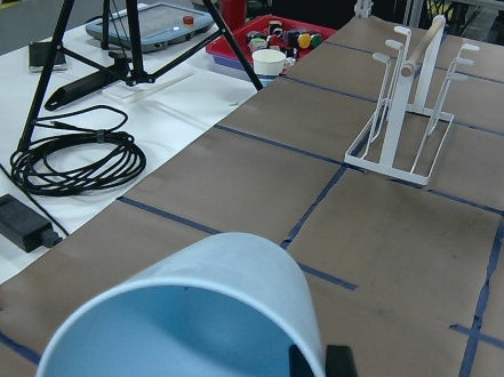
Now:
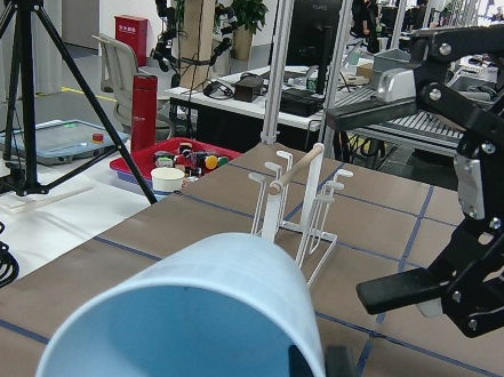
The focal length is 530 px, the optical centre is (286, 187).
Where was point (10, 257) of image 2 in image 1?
[136, 147]
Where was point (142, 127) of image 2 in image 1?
[231, 7]
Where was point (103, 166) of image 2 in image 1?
[197, 50]
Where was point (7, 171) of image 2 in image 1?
[111, 61]
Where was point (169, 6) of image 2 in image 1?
out of view
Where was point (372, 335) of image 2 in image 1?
out of view
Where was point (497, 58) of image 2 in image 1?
moved
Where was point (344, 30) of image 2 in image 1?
out of view
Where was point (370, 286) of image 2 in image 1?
moved
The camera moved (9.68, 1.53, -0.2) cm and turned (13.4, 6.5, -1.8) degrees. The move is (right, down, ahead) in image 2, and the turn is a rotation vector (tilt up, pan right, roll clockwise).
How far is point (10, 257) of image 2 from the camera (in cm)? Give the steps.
In image 1: (136, 147)
Lens distortion: small
With the camera's turn undone = (136, 147) rotated by (-13.4, -6.5, 1.8) degrees = (66, 267)
Parallax in x = 66 - 10 = 56 px
Pixels from centre = 66 - 286 = -220 px
Depth = (focal length · move right - pixels from centre · move ahead) / parallax = (530 · 9.68 - (-220) · (-0.2)) / 56 = (5130.4 - 44) / 56 = 5086.4 / 56 = 90.8 cm
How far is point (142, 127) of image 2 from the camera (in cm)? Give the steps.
In image 1: (231, 7)
Lens distortion: small
With the camera's turn undone = (231, 7) rotated by (-13.4, -6.5, 1.8) degrees = (177, 133)
Parallax in x = 177 - 142 = 35 px
Pixels from centre = 177 - 286 = -109 px
Depth = (focal length · move right - pixels from centre · move ahead) / parallax = (530 · 9.68 - (-109) · (-0.2)) / 35 = (5130.4 - 21.8) / 35 = 5108.6 / 35 = 146.0 cm
